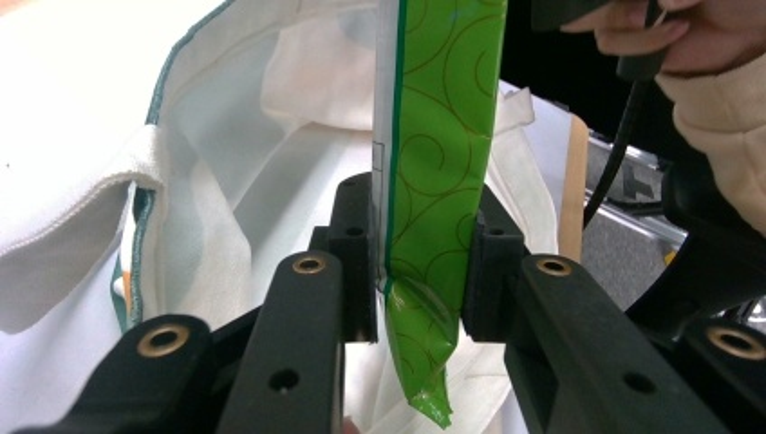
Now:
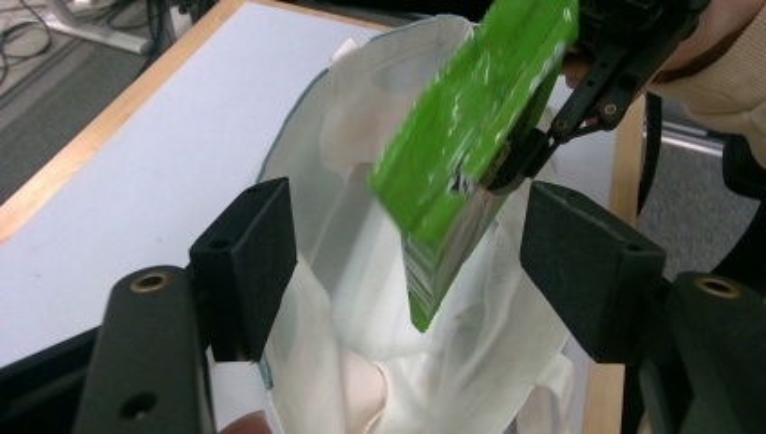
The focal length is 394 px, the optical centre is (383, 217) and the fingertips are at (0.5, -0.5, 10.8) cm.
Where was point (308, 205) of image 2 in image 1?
[235, 146]
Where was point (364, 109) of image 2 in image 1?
[324, 56]
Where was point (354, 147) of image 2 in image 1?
[305, 100]
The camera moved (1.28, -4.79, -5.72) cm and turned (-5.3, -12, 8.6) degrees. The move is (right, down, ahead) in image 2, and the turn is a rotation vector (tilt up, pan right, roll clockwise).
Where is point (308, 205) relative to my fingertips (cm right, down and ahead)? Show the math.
Same point in image 1: (235, 146)
Lens distortion: small
With the camera's turn undone = (235, 146) rotated by (5.3, 12, -8.6) degrees = (310, 129)
Parallax in y = 129 - 205 = -76 px
Pixels from centre = 129 - 217 = -88 px
Depth = (focal length * move down - pixels from centre * move ahead) / parallax = (394 * (-4.79) - (-88) * (-5.72)) / (-76) = (-1887.26 - 503.36) / (-76) = -2390.62 / (-76) = 31.5 cm
Right of the camera = (x - centre x) * depth / focal length = (308 - 383) * 31.5 / 394 = -6.0 cm
Down from the camera = (y - centre y) * depth / focal length = (205 - 217) * 31.5 / 394 = -1.0 cm
From the fingertips = (right, down, depth) - fingertips = (-6.0, -1.0, 31.5) - (0.5, -0.5, 10.8) = (-6.5, -0.5, 20.7) cm
Between the fingers? no
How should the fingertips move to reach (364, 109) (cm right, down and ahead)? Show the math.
Same point in image 1: (324, 56)
Lens distortion: small
With the camera's turn undone = (324, 56) rotated by (5.3, 12, -8.6) degrees = (379, 20)
Parallax in y = 20 - 109 = -89 px
Pixels from centre = 20 - 217 = -197 px
Depth = (focal length * move down - pixels from centre * move ahead) / parallax = (394 * (-4.79) - (-197) * (-5.72)) / (-89) = (-1887.26 - 1126.84) / (-89) = -3014.1 / (-89) = 33.9 cm
Right of the camera = (x - centre x) * depth / focal length = (364 - 383) * 33.9 / 394 = -1.6 cm
Down from the camera = (y - centre y) * depth / focal length = (109 - 217) * 33.9 / 394 = -9.3 cm
From the fingertips = (right, down, depth) - fingertips = (-1.6, -9.3, 33.9) - (0.5, -0.5, 10.8) = (-2.1, -8.8, 23.1) cm
Between the fingers? no
